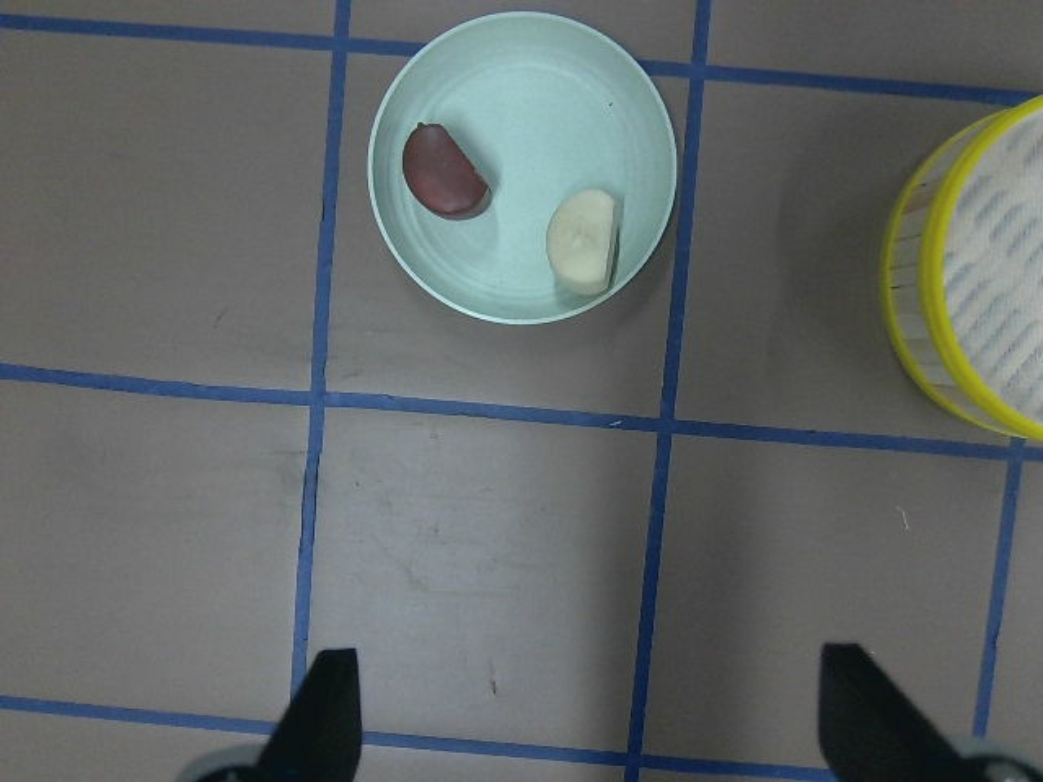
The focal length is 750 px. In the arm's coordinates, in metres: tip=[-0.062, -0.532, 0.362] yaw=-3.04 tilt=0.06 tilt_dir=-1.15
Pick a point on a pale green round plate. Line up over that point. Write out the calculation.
Pale green round plate: at (548, 106)
Going straight down, the gripper lands at: (555, 452)
Gap right in the picture ≈ -0.002 m
Gap up in the picture ≈ 0.234 m
Picture right, in the arm's axes = (cos(yaw), sin(yaw)) = (cos(-3.04), sin(-3.04)) = (-0.995, -0.101)
Picture up, in the arm's axes = (-sin(yaw), cos(yaw)) = (0.101, -0.995)
Move = gap right * picture right + gap up * picture up = -0.002 * (-0.995, -0.101) + 0.234 * (0.101, -0.995) = (0.026, -0.233) m
Target = tip + move = (-0.062, -0.532) + (0.026, -0.233) = (-0.036, -0.765) m
Length of the move = sqrt(0.026^2 + (-0.233)^2) = 0.234 m
Already lined up (within 0.02 m)? 0.234 >= 0.02, so no
